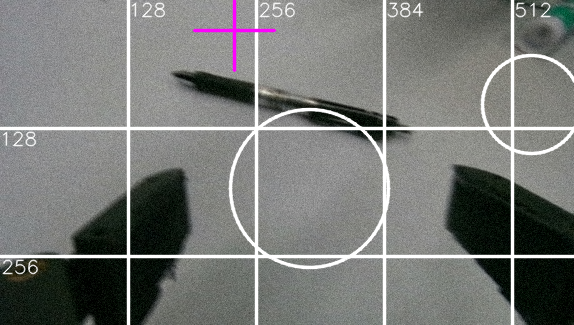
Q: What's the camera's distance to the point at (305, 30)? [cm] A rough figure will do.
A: approx. 24 centimetres
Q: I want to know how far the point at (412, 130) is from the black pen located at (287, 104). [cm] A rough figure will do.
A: approx. 7 centimetres
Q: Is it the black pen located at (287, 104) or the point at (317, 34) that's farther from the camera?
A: the point at (317, 34)
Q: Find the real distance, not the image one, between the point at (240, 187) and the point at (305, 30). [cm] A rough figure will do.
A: approx. 15 centimetres
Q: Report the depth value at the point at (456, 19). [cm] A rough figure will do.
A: approx. 26 centimetres
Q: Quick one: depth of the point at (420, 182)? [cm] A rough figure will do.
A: approx. 16 centimetres
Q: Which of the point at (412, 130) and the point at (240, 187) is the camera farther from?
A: the point at (412, 130)
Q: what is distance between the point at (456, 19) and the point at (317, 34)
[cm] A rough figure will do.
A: approx. 13 centimetres
